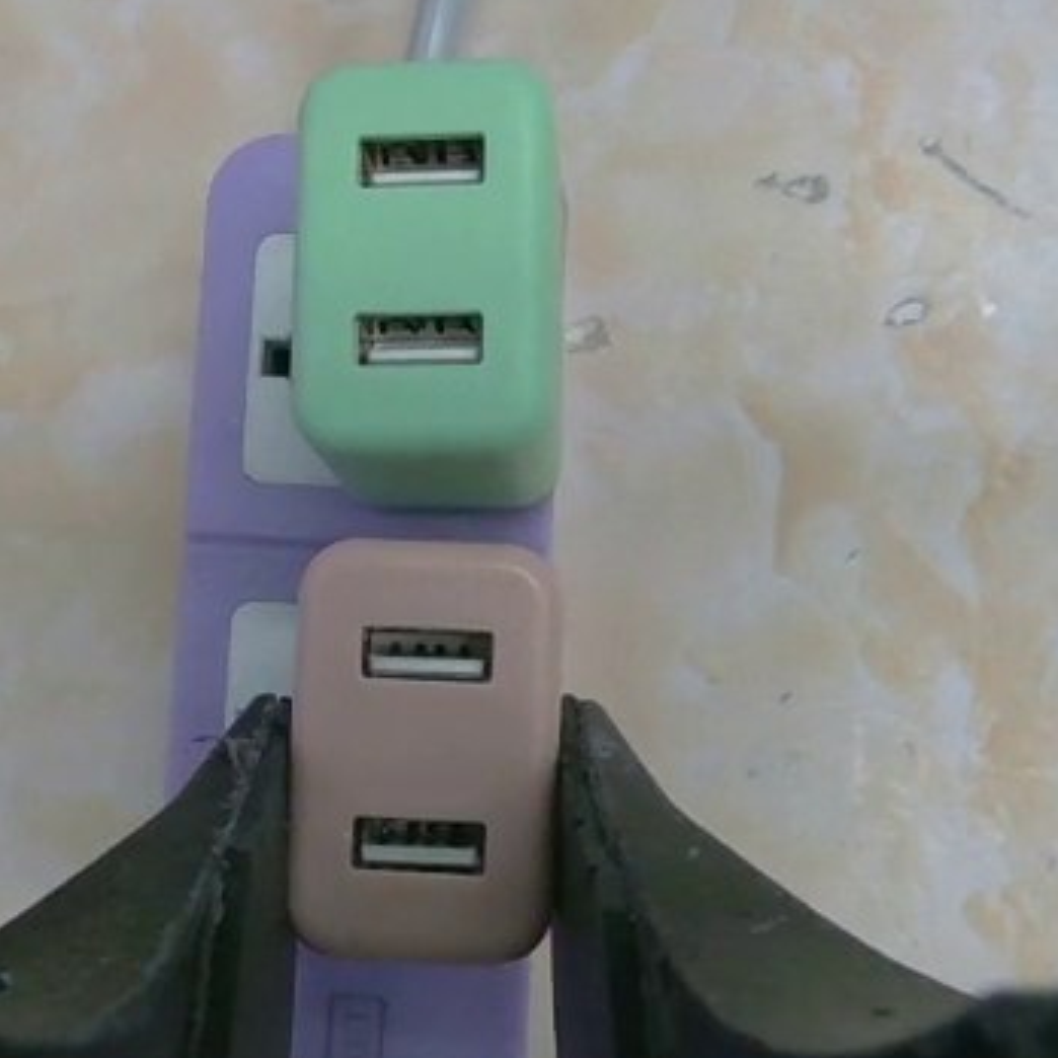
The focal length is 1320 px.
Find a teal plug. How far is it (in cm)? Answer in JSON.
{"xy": [430, 156], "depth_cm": 12.9}
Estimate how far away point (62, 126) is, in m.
0.222
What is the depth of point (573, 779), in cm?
12.1
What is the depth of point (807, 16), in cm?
19.9
